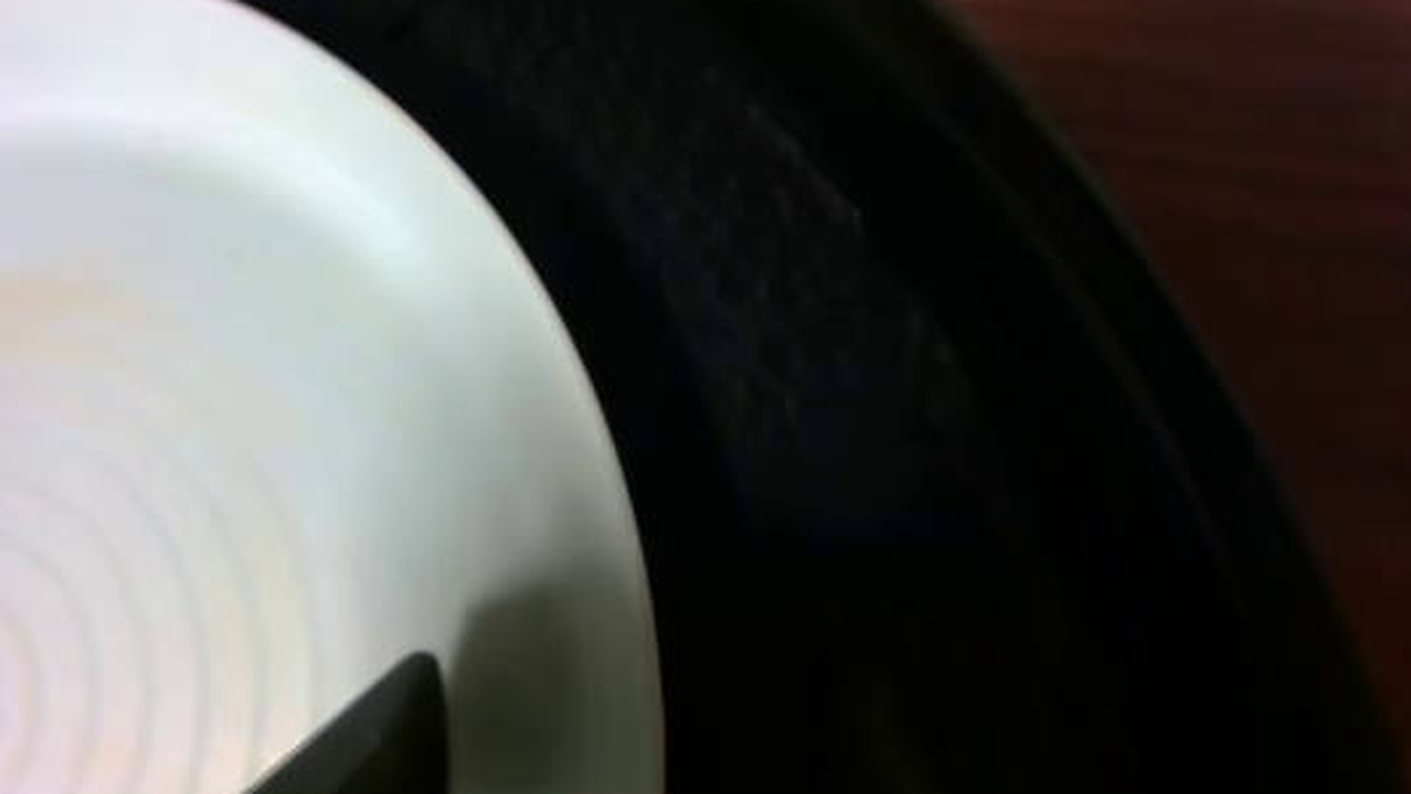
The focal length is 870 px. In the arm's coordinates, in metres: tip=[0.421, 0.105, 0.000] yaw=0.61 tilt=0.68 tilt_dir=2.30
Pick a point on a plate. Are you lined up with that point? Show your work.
Plate: at (201, 462)
Where the gripper would land if lowered vertically: (626, 732)
Offset right in the image ≈ -0.053 m
Offset up in the image ≈ 0.031 m
Image right, in the arm's axes = (cos(yaw), sin(yaw)) = (cos(0.61), sin(0.61)) = (0.820, 0.573)
Image up, in the arm's axes = (-sin(yaw), cos(yaw)) = (-0.573, 0.820)
Move = offset right × image right + offset up × image up = -0.053 × (0.820, 0.573) + 0.031 × (-0.573, 0.820) = (-0.061, -0.005) m
New position = tip + move = (0.421, 0.105) + (-0.061, -0.005) = (0.360, 0.100) m
Length of the move = √((-0.061)² + (-0.005)²) = 0.061 m
Lined up (within 0.02 m)? 0.061 ≥ 0.02, so no
